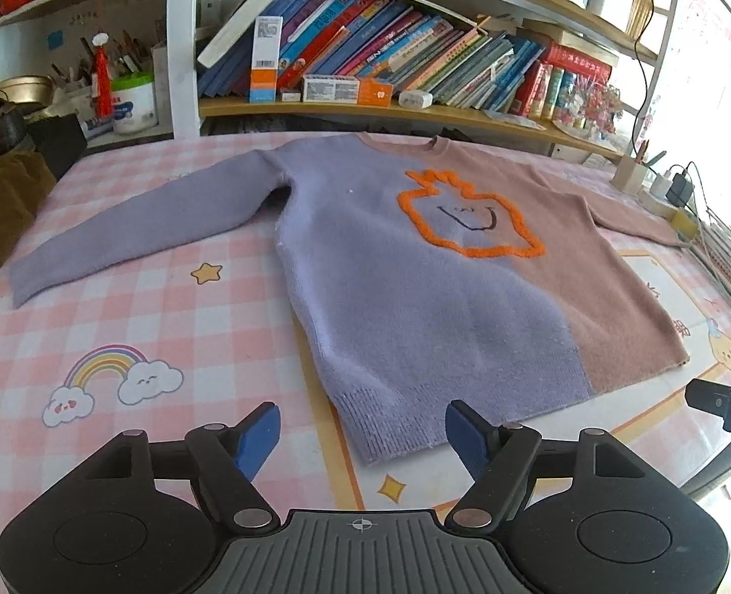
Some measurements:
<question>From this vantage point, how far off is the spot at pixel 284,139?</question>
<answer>Looks like 19.7 in.</answer>
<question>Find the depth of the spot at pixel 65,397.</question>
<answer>That's 6.9 in.</answer>
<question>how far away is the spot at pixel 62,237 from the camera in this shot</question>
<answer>About 11.2 in from the camera.</answer>
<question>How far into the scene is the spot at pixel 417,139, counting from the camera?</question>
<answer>That's 21.9 in.</answer>
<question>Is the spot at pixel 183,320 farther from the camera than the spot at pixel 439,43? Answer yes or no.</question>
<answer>No</answer>
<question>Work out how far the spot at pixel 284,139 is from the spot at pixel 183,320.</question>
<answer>Roughly 14.1 in.</answer>
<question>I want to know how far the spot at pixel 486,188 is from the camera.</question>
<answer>17.3 in.</answer>
